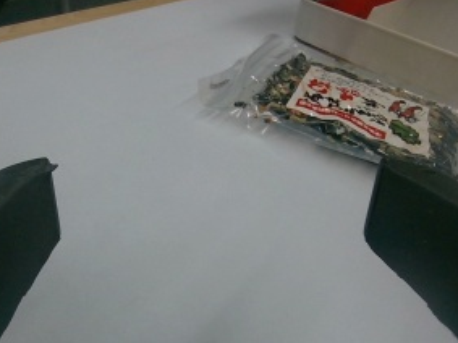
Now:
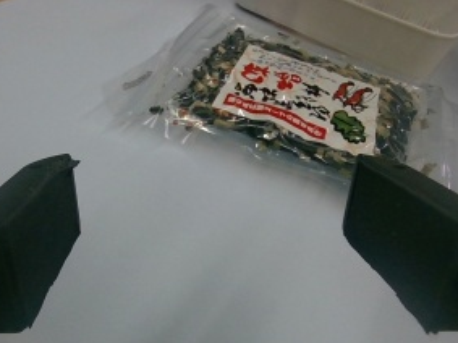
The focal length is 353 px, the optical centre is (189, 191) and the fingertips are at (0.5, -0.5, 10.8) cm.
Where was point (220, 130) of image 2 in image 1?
[295, 124]
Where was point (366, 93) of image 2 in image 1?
[417, 110]
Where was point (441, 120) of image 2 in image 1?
out of view
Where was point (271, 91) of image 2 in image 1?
[335, 100]
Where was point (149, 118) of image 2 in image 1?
[235, 110]
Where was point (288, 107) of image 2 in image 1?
[351, 113]
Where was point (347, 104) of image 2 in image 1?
[401, 116]
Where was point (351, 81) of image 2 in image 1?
[403, 100]
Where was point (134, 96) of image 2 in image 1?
[218, 94]
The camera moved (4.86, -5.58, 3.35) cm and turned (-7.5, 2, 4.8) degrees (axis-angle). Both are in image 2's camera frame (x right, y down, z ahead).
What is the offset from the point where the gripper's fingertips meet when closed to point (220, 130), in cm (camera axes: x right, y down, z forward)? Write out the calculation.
Same point in image 1: (295, 124)
Lens distortion: small
With the camera's turn undone = (295, 124) rotated by (7.5, -2, -4.8) degrees = (277, 67)
Parallax in y = 67 − 130 = -63 px
Pixels from centre = 67 − 191 = -124 px
Depth = (focal length × move down − pixels from centre × move ahead) / parallax = (353 × (-5.58) − (-124) × 3.35) / (-63) = (-1969.74 − (-415.4)) / (-63) = -1554.34 / (-63) = 24.7 cm
Right of the camera = (x − centre x) × depth / focal length = (220 − 189) × 24.7 / 353 = 2.2 cm
Down from the camera = (y − centre y) × depth / focal length = (130 − 191) × 24.7 / 353 = -4.3 cm
Offset = (right, down, depth) − fingertips = (2.2, -4.3, 24.7) − (0.5, -0.5, 10.8) = (1.7, -3.8, 13.9) cm
Between the fingers? no
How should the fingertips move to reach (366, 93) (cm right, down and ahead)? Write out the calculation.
Same point in image 1: (417, 110)
Lens distortion: small
With the camera's turn undone = (417, 110) rotated by (7.5, -2, -4.8) degrees = (400, 43)
Parallax in y = 43 − 93 = -50 px
Pixels from centre = 43 − 191 = -148 px
Depth = (focal length × move down − pixels from centre × move ahead) / parallax = (353 × (-5.58) − (-148) × 3.35) / (-50) = (-1969.74 − (-495.8)) / (-50) = -1473.94 / (-50) = 29.5 cm
Right of the camera ≈ 15.0 cm
Down from the camera ≈ -8.3 cm
Offset = (right, down, depth) − fingertips = (15.0, -8.3, 29.5) − (0.5, -0.5, 10.8) = (14.5, -7.8, 18.7) cm
Between the fingers? no
